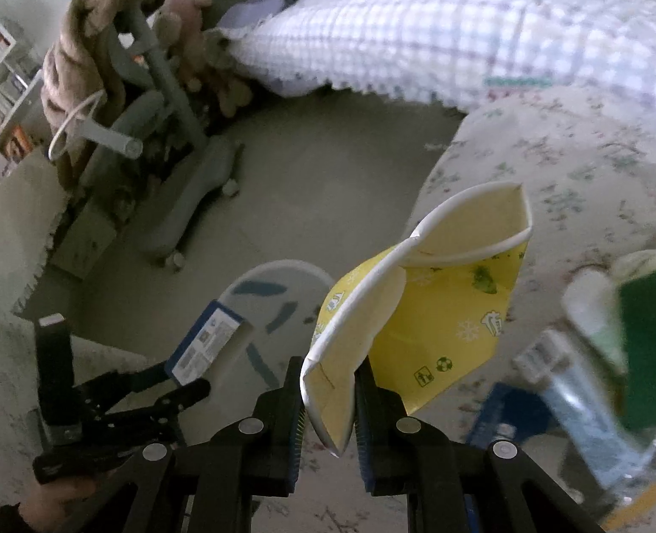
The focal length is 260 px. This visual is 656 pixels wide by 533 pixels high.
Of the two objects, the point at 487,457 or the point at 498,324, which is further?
the point at 498,324

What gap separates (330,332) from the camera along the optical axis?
3.49 inches

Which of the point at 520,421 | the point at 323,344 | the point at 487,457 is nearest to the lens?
the point at 487,457

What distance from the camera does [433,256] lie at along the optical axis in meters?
0.09

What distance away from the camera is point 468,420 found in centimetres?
13.7

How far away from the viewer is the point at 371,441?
0.07m

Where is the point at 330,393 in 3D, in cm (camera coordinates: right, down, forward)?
(0.1, 4.3, 9.0)

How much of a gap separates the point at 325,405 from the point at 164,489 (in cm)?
5.8

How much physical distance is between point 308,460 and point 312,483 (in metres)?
0.02

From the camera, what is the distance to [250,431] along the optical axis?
6.9cm

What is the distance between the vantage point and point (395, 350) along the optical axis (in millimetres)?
113

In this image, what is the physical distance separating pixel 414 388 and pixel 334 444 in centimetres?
4.5

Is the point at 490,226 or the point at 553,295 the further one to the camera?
the point at 553,295

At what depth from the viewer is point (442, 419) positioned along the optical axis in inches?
5.72

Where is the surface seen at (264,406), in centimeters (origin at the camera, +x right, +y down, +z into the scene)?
(-2.1, 4.5, 8.3)

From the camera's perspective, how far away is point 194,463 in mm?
57

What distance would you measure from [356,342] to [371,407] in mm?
24

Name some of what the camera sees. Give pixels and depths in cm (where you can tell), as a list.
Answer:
- crushed yellow paper cup [423,300]: 11.1 cm
- flowered bed [563,173]
